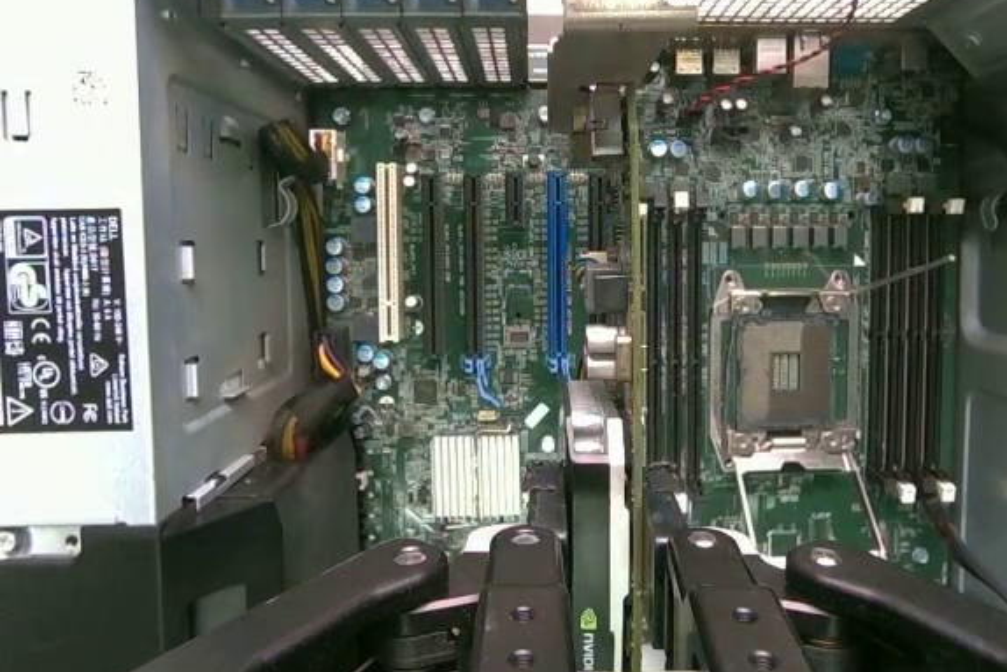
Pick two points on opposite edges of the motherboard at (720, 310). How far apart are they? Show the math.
True span ≈ 31.6 cm
Edges: (330, 314), (955, 309)
Span in pixels = √((955 − 330)² + (314 − 309)²) = 625 px
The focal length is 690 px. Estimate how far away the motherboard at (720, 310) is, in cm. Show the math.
Distance from the camera = focal length × true span / span in pixels = 690 × 31.6 / 625 = 34.9 cm
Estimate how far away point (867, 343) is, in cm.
35.2
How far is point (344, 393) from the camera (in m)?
0.29
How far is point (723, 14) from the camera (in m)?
0.30
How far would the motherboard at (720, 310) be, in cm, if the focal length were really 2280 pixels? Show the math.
Distance from the camera = focal length × true span / span in pixels = 2280 × 31.6 / 625 = 115.3 cm
